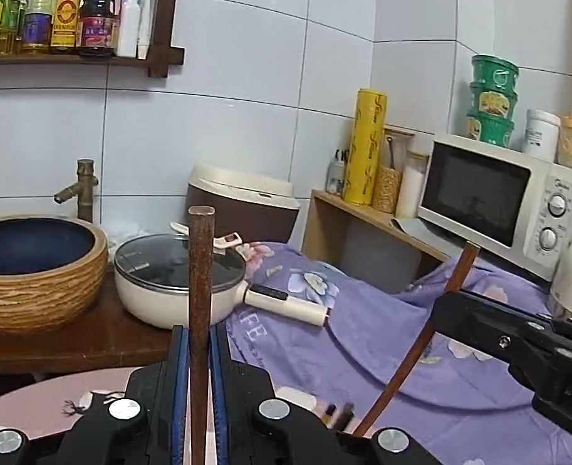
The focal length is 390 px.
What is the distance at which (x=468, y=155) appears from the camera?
90.1 centimetres

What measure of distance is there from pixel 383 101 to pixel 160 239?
0.777 m

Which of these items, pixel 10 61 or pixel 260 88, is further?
pixel 260 88

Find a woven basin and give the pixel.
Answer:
[23,269]

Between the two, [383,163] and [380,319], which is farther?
[383,163]

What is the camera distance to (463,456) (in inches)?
23.44

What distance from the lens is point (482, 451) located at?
1.907ft

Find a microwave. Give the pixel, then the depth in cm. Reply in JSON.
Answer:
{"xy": [496, 203], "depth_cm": 83.8}

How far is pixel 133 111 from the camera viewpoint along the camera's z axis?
0.937 m

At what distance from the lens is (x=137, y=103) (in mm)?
936

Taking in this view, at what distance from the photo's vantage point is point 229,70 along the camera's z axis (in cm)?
103.7

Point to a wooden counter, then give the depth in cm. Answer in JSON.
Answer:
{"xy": [1, 348], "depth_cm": 54.3}

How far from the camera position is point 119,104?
912 mm

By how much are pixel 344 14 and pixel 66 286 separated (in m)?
1.188

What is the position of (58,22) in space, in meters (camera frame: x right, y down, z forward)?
(-0.505, -0.507, 0.689)

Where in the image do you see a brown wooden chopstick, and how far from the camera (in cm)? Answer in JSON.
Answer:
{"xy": [200, 291], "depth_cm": 11.1}

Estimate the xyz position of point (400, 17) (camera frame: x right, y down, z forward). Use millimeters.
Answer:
(429, -720, 1139)

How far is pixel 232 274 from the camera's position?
774mm

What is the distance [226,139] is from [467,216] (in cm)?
70.9

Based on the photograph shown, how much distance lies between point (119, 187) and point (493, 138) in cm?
102.6

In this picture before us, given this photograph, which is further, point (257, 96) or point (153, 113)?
point (257, 96)
